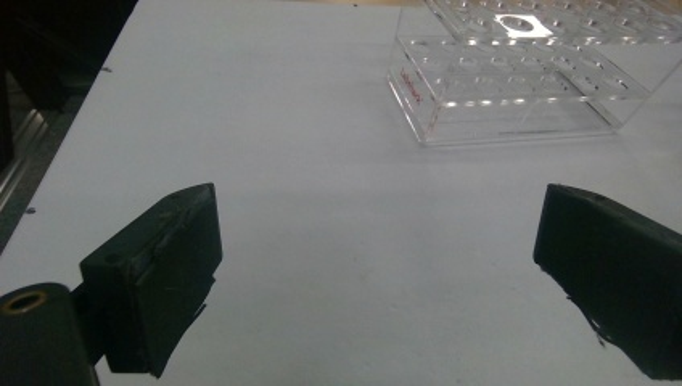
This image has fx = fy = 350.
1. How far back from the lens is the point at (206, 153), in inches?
7.9 in from the camera.
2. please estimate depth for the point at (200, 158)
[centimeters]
Around 19.7 cm.
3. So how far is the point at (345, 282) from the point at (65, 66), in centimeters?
Best guess: 130.4 cm.
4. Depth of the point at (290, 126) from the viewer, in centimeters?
The camera is 22.2 cm from the point at (290, 126).
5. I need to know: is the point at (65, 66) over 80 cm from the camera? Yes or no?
yes
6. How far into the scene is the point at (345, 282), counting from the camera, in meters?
The point at (345, 282) sits about 0.156 m away.
